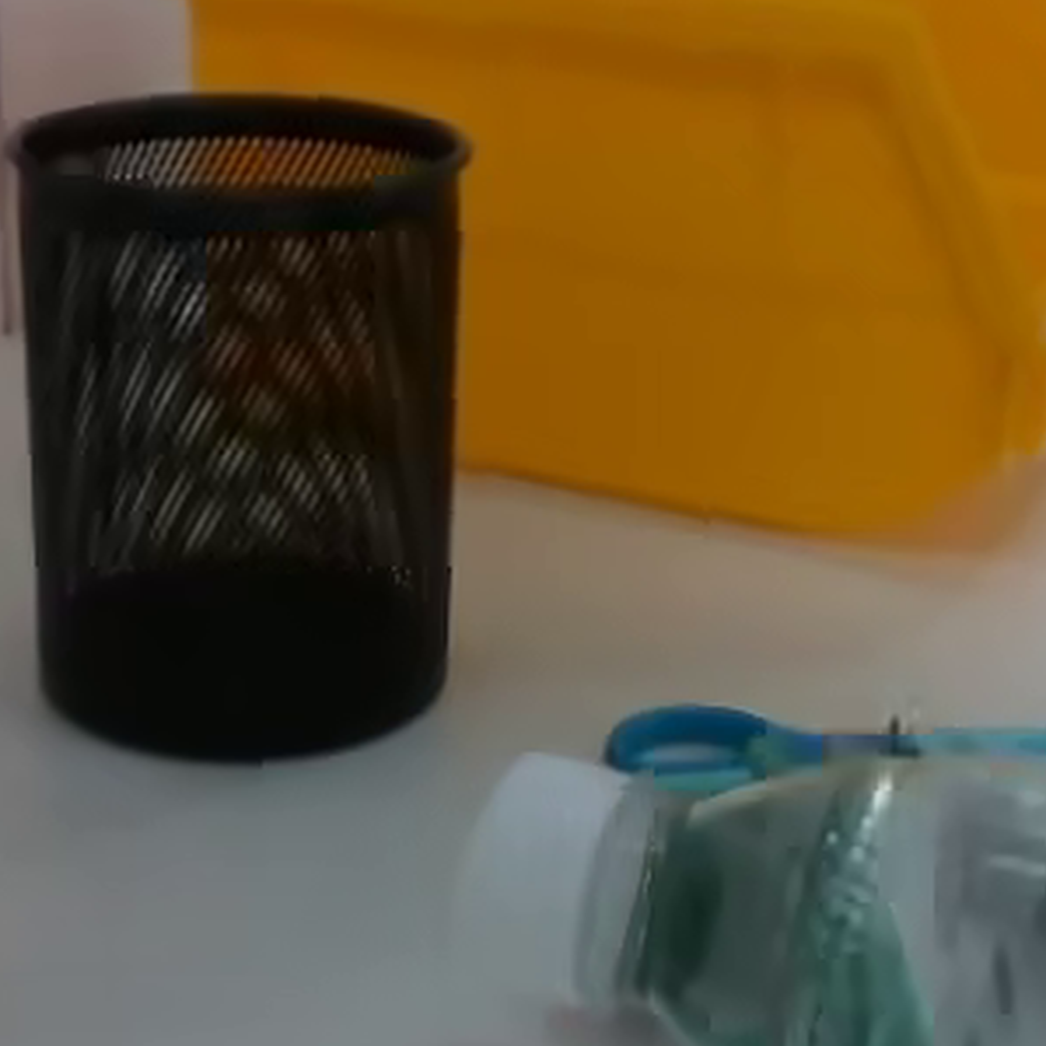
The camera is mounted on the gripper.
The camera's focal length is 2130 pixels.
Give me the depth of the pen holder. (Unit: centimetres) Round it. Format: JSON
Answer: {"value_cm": 36}
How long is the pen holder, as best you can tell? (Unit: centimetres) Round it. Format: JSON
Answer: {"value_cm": 13}
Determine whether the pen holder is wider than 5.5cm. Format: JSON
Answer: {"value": true}
